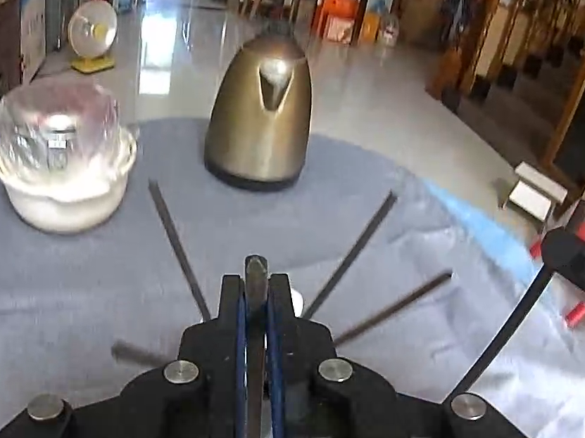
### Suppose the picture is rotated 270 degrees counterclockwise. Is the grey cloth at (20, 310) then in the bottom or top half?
Top

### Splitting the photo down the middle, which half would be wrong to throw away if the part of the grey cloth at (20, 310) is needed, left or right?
Left

